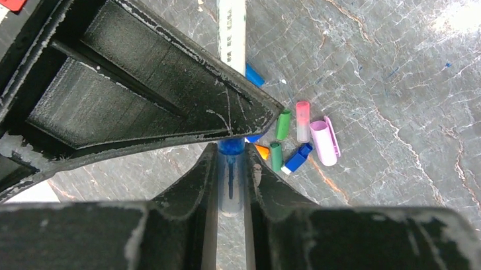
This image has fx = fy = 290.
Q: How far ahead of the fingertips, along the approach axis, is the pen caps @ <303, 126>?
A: about 0.082 metres
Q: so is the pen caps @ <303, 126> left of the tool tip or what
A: nope
